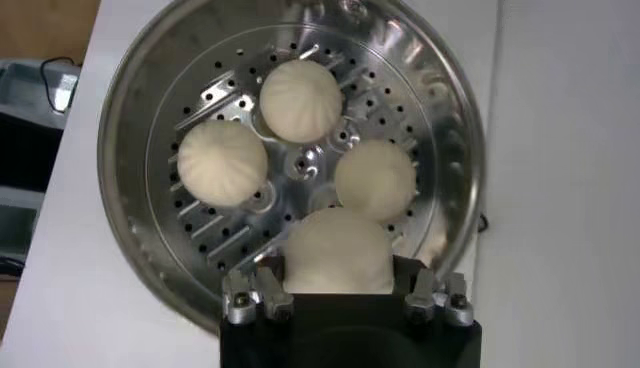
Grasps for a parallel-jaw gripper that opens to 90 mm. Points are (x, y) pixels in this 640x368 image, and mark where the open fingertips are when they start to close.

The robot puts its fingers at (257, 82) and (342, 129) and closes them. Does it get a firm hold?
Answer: Yes

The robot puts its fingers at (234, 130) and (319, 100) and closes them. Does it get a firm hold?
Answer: No

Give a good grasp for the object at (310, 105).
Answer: [[253, 94], [346, 117]]

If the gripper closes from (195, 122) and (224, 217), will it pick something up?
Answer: Yes

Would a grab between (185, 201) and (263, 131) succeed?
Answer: Yes

